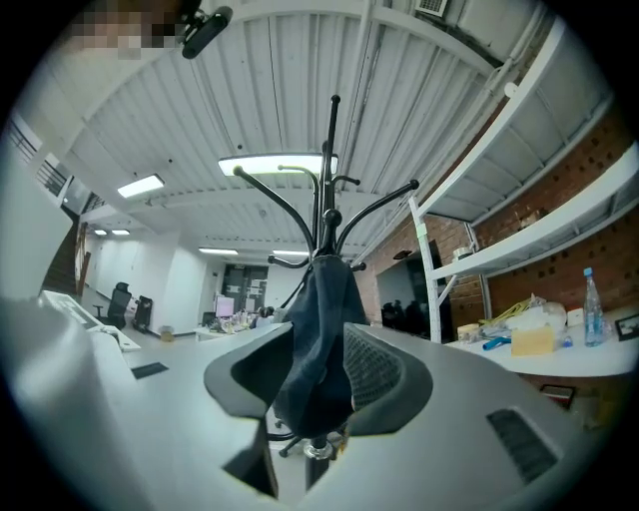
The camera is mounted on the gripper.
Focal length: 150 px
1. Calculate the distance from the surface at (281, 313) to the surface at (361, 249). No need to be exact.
8 feet.
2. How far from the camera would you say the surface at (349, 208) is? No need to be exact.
8 feet.
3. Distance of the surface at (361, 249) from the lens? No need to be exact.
12 feet.
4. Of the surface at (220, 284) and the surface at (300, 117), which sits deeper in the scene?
The surface at (220, 284).
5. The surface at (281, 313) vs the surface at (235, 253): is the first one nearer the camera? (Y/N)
Y.
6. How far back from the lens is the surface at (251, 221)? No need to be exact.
10 feet.
